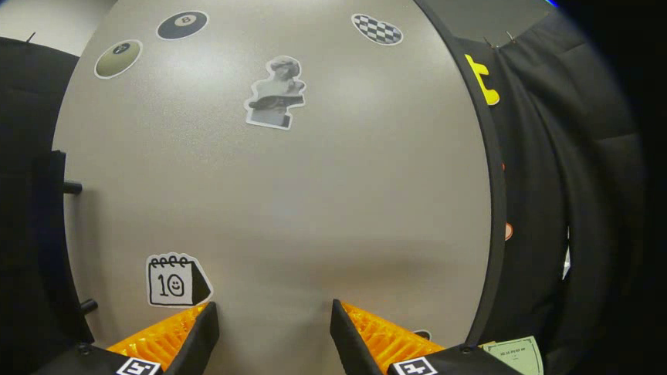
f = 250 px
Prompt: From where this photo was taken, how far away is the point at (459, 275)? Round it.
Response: Roughly 18 cm.

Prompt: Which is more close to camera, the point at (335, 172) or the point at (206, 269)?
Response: The point at (206, 269).

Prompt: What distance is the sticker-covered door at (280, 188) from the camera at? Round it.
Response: Roughly 15 cm.

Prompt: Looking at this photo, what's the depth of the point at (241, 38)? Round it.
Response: Roughly 17 cm.

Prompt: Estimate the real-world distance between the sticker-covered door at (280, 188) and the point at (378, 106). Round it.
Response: Roughly 11 cm.

